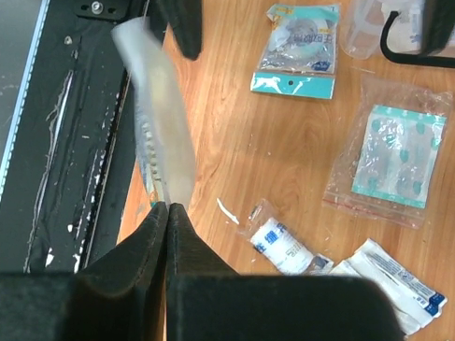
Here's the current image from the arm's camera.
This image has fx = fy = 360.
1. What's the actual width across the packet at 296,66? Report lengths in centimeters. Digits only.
6.8
